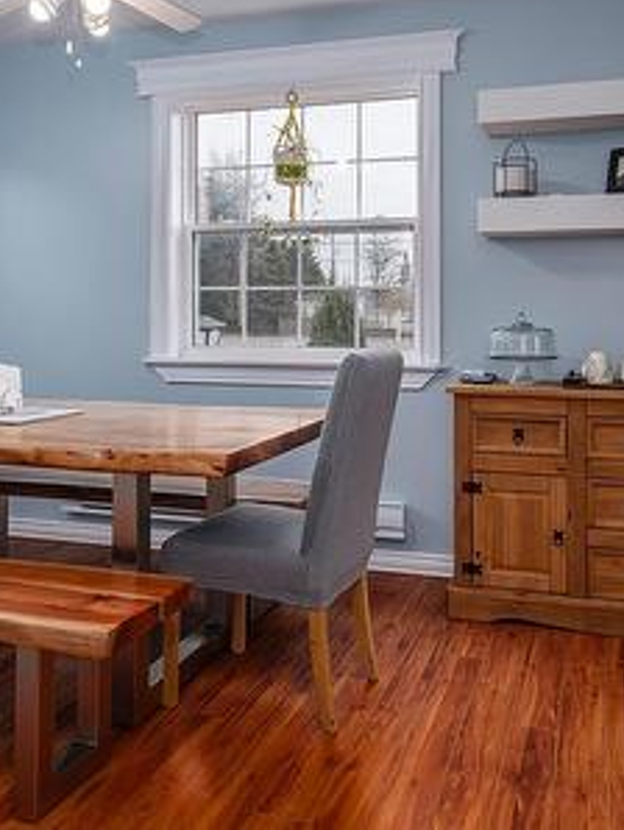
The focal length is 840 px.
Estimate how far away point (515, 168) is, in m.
3.463
